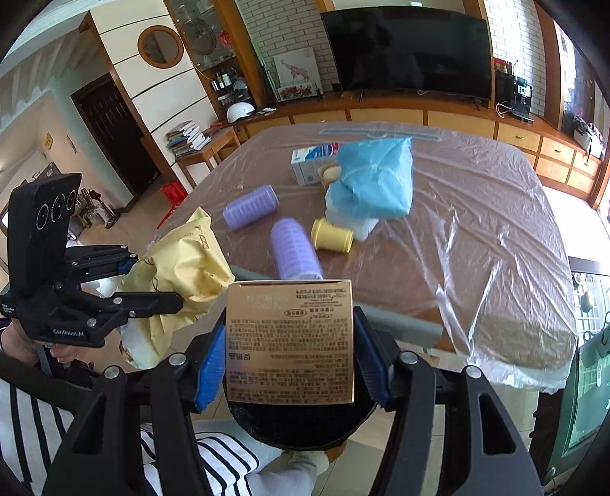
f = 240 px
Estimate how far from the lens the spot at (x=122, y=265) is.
181 millimetres or so.
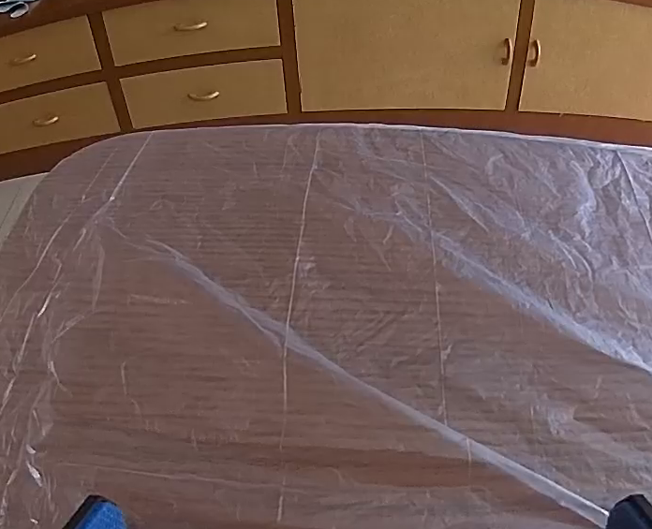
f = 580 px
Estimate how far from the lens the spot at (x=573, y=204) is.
172 millimetres or so.
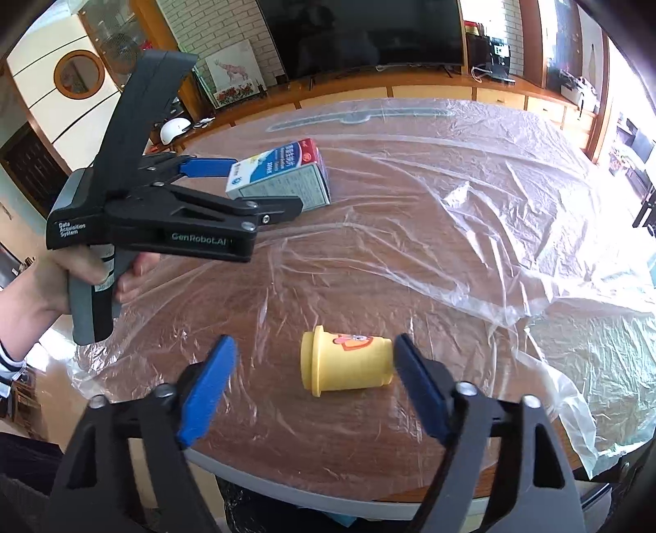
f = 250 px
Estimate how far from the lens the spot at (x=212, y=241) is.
117 millimetres or so.
